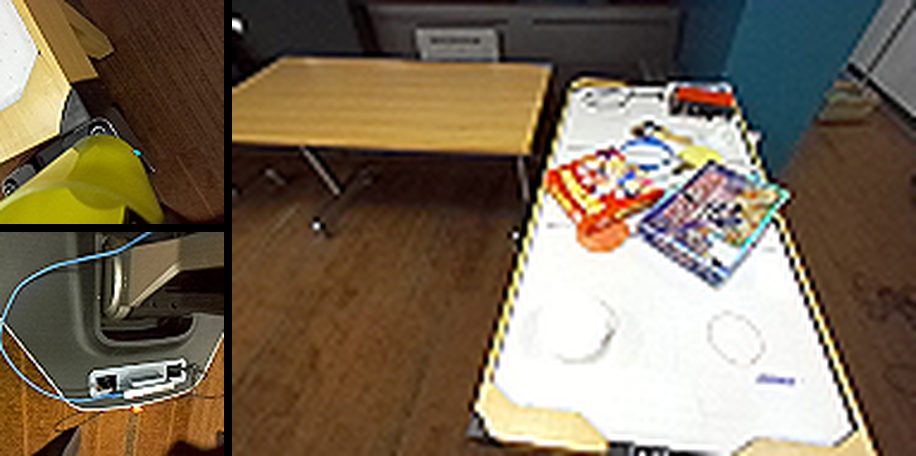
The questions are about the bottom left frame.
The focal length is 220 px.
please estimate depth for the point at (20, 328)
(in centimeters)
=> 34.0 cm
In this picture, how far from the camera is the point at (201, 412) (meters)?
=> 1.087 m
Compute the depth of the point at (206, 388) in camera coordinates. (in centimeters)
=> 104.9 cm
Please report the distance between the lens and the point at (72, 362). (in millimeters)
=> 384 mm
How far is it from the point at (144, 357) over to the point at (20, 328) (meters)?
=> 0.241 m
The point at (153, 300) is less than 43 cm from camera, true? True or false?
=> True
